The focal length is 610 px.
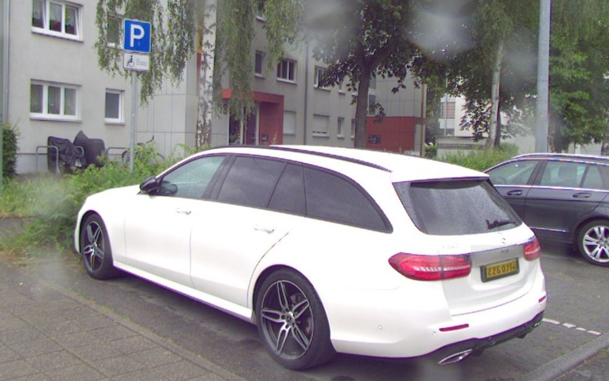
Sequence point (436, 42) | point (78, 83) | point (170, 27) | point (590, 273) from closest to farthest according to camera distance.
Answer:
point (590, 273) → point (170, 27) → point (78, 83) → point (436, 42)

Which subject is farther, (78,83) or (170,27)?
(78,83)

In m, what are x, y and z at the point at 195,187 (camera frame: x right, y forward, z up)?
(-0.94, 5.24, 0.02)

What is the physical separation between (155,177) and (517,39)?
2137 cm

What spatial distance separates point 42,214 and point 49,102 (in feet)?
45.8

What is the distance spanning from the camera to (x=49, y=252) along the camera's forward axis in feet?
22.7

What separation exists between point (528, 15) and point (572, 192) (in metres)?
13.1

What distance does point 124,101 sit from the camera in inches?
864

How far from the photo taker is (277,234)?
4.39 meters

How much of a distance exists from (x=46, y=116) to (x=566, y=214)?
1598 centimetres

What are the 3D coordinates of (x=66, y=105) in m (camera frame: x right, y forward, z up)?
(-8.14, 20.18, 2.79)

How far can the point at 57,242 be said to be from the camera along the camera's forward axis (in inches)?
277

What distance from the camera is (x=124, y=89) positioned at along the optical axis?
72.0 ft

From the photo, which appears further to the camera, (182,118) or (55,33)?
(182,118)

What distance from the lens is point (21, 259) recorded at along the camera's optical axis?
6690 millimetres

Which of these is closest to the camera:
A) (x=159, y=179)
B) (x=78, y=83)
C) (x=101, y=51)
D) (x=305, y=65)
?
(x=159, y=179)

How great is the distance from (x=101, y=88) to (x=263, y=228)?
59.4 ft

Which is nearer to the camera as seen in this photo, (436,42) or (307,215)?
(307,215)

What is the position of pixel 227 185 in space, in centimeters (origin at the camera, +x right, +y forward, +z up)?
(-63, 495, 4)

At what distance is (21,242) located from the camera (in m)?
7.04

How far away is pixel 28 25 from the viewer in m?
18.1

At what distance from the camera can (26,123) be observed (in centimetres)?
1835

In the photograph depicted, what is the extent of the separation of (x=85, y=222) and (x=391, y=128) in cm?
3438
